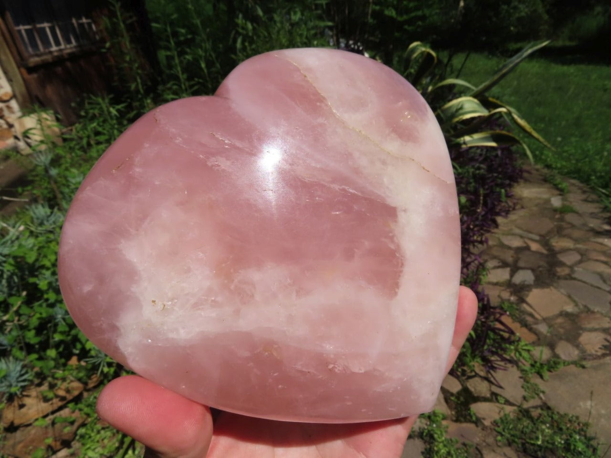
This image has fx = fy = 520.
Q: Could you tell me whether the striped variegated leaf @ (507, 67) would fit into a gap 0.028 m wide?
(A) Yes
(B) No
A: B
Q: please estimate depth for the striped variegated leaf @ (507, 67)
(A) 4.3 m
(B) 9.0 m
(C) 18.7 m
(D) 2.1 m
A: D
